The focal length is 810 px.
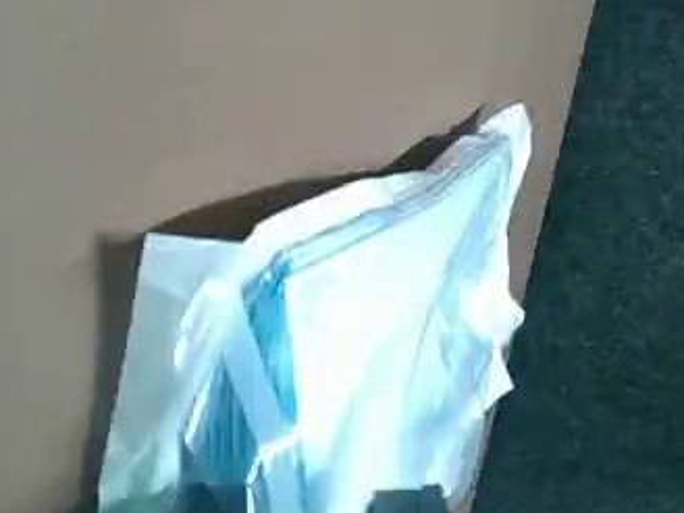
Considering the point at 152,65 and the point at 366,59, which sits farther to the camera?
the point at 366,59

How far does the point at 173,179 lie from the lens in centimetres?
14.9

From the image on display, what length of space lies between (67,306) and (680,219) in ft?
1.797

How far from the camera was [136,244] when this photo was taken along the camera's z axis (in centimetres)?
14.4

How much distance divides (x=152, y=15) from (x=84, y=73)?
0.057ft

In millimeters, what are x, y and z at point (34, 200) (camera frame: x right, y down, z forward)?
(-45, -8, 119)

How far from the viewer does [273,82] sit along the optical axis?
17.3cm

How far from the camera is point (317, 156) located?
203mm

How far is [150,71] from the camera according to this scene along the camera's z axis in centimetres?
13.4

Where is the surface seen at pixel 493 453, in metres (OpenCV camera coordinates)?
(0.139, 0.181, 0.726)

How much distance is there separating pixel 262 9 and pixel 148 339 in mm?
68

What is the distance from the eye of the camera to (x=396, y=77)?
0.238 m

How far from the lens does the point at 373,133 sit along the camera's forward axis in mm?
233

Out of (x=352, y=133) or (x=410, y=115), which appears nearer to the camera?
(x=352, y=133)

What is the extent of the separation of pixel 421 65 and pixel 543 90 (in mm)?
225

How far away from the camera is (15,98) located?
0.361 ft

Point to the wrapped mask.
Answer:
(342, 327)

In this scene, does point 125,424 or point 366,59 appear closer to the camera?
point 125,424
